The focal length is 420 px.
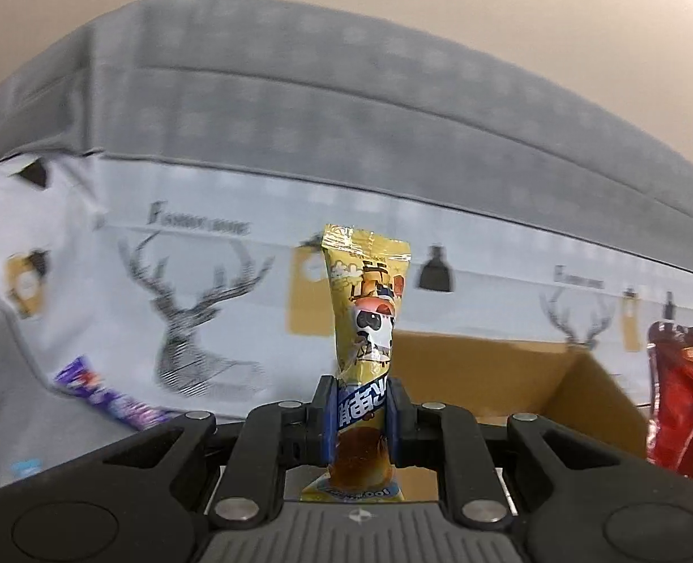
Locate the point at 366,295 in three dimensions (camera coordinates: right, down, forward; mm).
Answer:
(7, 6, 161)

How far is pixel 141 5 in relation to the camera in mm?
451

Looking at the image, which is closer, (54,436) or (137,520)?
(137,520)

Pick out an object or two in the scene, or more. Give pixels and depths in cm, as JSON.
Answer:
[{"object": "purple snack pack", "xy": [108, 397], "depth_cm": 34.1}, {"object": "yellow cartoon-printed snack stick", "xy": [367, 315], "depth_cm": 15.7}, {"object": "open cardboard box", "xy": [573, 389], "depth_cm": 43.5}, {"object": "deer-print sheet", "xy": [192, 269], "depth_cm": 50.6}]

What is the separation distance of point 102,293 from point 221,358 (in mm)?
177

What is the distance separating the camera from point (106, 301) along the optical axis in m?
0.463

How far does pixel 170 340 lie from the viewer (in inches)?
18.28

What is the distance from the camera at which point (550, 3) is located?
65.0cm

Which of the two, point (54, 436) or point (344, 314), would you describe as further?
point (54, 436)

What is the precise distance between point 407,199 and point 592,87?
55.2 centimetres

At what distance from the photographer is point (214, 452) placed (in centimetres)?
8.7

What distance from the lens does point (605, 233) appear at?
2.277 feet

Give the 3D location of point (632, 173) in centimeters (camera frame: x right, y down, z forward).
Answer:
(56.7, -22.0, 68.1)

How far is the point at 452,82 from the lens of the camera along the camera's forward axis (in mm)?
571

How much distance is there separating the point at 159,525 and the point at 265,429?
0.039 m

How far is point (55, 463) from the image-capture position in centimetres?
28.5

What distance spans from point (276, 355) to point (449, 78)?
465 mm

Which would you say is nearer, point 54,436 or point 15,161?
point 54,436
